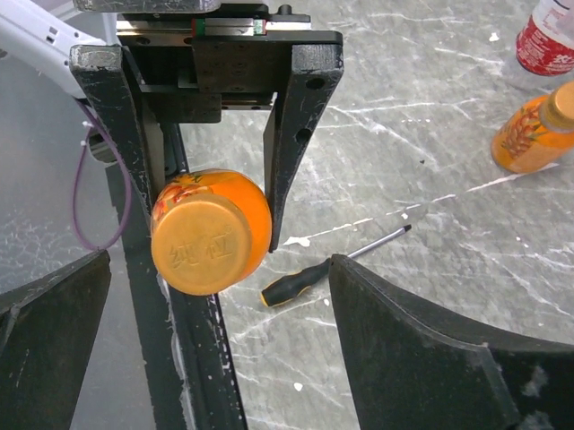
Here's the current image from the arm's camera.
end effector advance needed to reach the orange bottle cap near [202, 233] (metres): 0.010
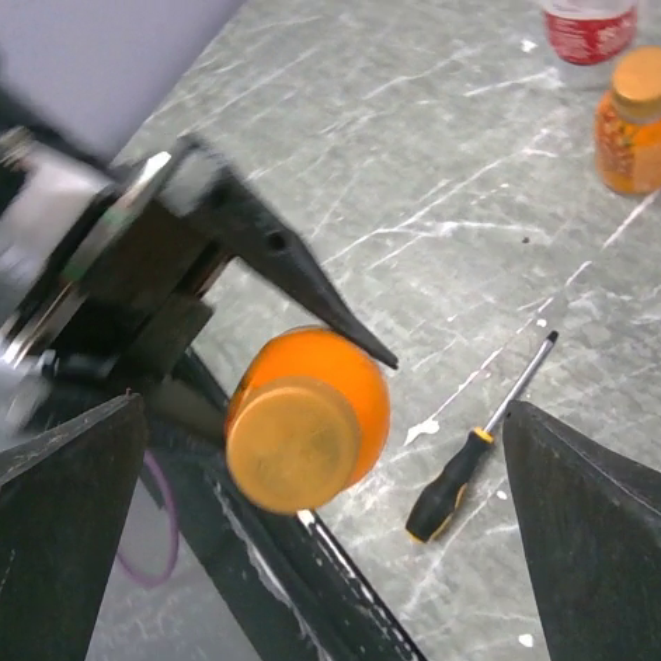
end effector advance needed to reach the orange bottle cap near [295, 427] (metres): 0.014
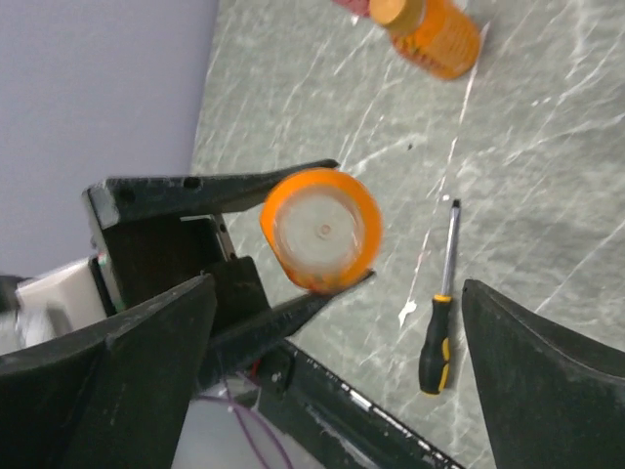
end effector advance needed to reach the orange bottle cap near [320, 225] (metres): 0.036
